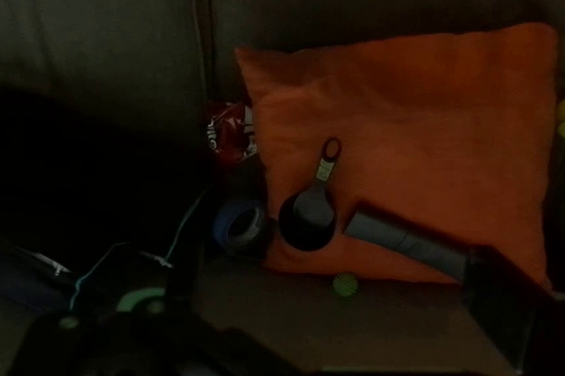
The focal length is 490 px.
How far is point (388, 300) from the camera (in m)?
0.750
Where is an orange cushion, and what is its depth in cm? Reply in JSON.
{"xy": [409, 113], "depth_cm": 60.2}
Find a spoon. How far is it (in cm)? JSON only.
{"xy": [307, 226], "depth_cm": 69.0}
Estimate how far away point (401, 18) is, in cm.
69.6
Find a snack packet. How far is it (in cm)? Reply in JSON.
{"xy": [230, 134], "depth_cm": 75.2}
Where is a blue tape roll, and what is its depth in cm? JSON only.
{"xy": [237, 226], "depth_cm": 86.3}
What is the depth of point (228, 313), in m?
0.780
